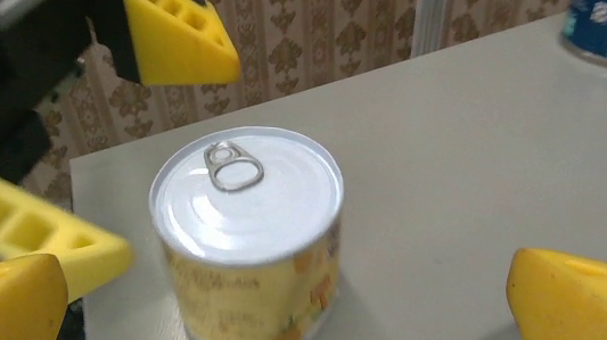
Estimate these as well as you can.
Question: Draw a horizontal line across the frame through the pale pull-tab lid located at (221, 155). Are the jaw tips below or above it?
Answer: The jaw tips appear below the pale pull-tab lid located at (221, 155) in the frame.

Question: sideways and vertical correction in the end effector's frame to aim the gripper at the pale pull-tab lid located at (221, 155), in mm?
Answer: The gripper should go 26 mm left and 29 mm down.

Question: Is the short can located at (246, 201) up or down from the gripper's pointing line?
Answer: In the tool frame, pointing straight at the short can located at (246, 201) requires the gripper to move down.

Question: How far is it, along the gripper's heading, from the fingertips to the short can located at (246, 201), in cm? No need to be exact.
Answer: 7 cm in the pointing direction.

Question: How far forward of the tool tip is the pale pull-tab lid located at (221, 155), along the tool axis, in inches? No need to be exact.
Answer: About 4 in, forward only.

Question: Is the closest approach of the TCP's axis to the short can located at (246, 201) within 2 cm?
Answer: No.

